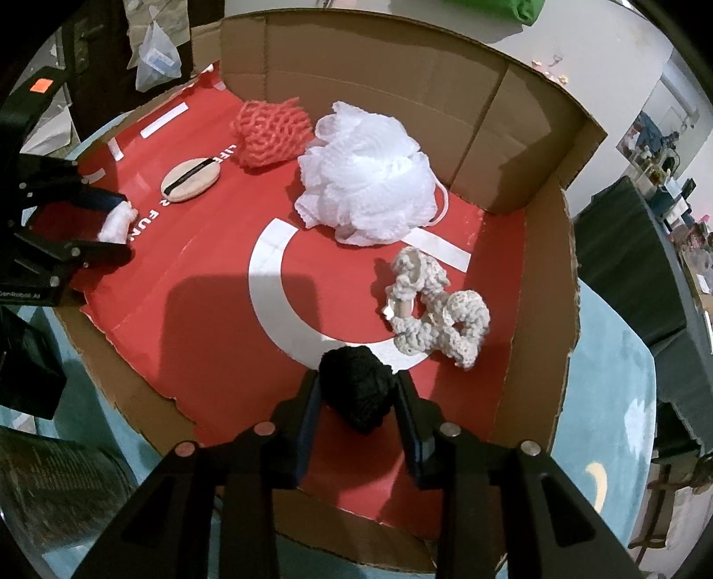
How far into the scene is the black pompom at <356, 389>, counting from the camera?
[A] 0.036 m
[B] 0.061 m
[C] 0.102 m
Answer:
C
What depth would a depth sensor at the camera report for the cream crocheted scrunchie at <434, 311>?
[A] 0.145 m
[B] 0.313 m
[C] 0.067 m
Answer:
A
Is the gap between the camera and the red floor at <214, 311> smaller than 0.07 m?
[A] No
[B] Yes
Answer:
A
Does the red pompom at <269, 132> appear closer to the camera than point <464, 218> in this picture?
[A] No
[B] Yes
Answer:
B
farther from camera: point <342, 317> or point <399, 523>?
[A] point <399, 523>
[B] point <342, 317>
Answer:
B
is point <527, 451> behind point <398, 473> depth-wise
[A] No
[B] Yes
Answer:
A
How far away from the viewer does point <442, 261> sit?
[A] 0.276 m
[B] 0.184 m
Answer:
B
